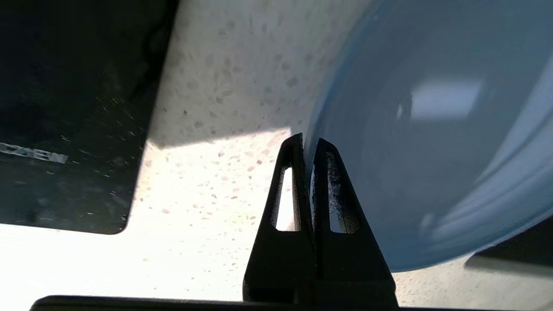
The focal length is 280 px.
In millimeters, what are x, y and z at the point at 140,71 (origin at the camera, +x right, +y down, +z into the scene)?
(-51, -31, 105)

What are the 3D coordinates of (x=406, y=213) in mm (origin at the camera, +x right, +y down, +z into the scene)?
(84, 38, 182)

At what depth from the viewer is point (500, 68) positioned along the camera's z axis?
14.6 cm

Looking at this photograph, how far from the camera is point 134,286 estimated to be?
0.173 m

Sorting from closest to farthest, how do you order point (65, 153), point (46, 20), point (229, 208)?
1. point (46, 20)
2. point (65, 153)
3. point (229, 208)

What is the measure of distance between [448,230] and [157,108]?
0.199 m

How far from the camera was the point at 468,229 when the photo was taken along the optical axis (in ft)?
0.641

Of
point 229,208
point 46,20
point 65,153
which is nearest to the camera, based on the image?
point 46,20

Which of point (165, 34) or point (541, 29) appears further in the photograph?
point (541, 29)

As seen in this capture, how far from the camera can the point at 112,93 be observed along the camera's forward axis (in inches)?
4.15

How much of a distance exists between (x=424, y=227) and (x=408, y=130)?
78 millimetres

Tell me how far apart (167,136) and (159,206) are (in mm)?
42

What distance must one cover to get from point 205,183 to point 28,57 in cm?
8.1

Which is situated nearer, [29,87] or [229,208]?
[29,87]

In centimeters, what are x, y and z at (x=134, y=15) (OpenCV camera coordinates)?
(-4.8, -4.8, 9.6)

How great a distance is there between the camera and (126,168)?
0.124m

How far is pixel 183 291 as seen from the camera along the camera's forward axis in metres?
0.188

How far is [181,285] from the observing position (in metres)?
0.184

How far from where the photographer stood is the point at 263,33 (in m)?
0.108

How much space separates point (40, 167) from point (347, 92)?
0.135 m

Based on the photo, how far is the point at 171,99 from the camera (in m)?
0.113

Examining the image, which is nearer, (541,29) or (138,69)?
(138,69)

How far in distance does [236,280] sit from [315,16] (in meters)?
0.171
